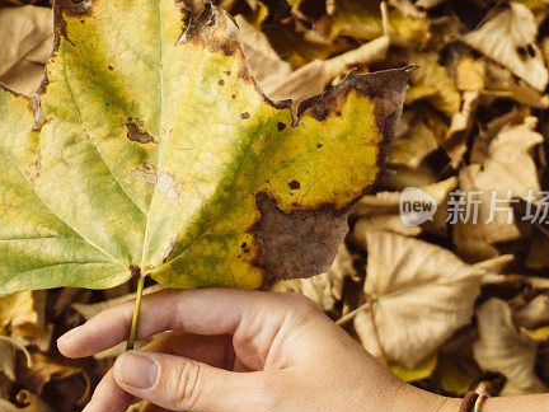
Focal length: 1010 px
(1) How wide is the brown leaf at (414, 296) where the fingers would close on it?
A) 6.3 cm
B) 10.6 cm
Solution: A
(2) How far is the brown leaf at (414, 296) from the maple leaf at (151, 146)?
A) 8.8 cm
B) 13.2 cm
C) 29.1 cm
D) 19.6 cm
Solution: D
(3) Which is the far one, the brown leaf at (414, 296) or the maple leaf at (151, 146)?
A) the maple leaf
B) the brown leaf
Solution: B
